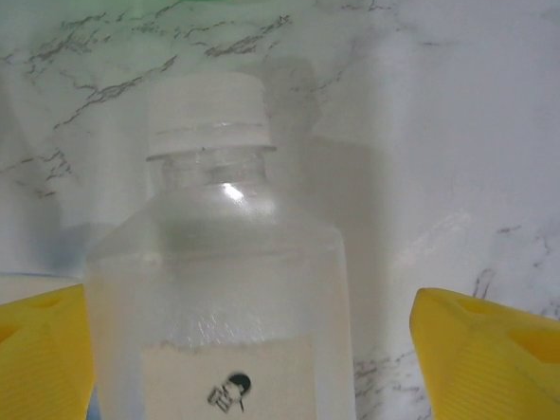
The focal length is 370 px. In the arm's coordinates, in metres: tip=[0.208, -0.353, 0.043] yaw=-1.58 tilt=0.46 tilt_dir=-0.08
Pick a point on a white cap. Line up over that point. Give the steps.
White cap: at (207, 113)
Spot straight below the gripper: (259, 306)
Offset right in the picture ≈ -0.012 m
Offset up in the picture ≈ 0.047 m
Picture right, in the arm's axes = (cos(yaw), sin(yaw)) = (cos(-1.58), sin(-1.58)) = (-0.009, -1.000)
Picture up, in the arm's axes = (-sin(yaw), cos(yaw)) = (1.000, -0.009)
Move = offset right * picture right + offset up * picture up = -0.012 * (-0.009, -1.000) + 0.047 * (1.000, -0.009) = (0.047, 0.012) m
New position = tip + move = (0.208, -0.353) + (0.047, 0.012) = (0.255, -0.341) m
Length of the move = sqrt(0.047^2 + 0.012^2) = 0.049 m
Lined up before moving (within 0.02 m)? 0.049 >= 0.02, so no
